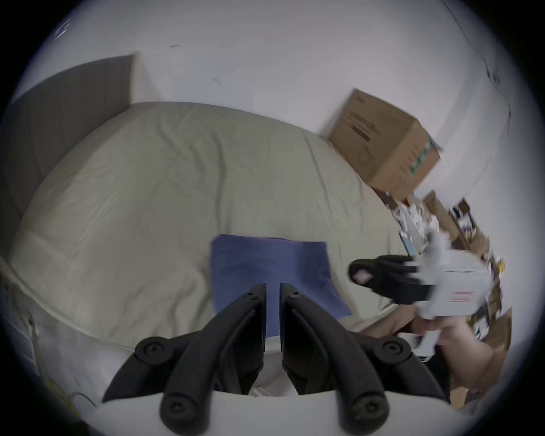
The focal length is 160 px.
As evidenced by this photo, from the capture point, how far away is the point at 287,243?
0.34m

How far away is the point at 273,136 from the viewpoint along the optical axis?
0.74 m

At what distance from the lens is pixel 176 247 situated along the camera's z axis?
24.9 centimetres

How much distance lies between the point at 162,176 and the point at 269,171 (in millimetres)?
320

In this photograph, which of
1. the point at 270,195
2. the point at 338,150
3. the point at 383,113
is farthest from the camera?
the point at 338,150

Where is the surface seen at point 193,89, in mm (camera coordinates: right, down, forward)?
(-504, -822, 726)

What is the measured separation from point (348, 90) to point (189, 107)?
1.11m

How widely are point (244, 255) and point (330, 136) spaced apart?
1282 mm

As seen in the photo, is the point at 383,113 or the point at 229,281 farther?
the point at 383,113

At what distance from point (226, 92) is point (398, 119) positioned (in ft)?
3.44

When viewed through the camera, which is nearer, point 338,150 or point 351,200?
point 351,200

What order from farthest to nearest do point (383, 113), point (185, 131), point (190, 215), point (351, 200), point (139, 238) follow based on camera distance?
point (383, 113), point (351, 200), point (185, 131), point (190, 215), point (139, 238)

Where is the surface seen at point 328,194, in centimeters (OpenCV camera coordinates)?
(20.0, -8.6, 55.3)

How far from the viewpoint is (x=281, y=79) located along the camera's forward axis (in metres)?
0.80

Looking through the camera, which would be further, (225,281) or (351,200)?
(351,200)

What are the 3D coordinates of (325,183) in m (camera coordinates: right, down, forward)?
(0.205, -0.139, 0.603)

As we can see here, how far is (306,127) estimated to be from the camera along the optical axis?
110.9 centimetres

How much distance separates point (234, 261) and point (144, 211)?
0.703ft

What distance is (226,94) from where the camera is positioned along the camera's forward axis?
0.82 metres

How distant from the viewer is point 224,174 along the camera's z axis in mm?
418

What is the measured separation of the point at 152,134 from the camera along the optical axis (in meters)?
0.43

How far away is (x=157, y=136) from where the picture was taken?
1.416 ft

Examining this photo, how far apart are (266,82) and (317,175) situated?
29.86 inches
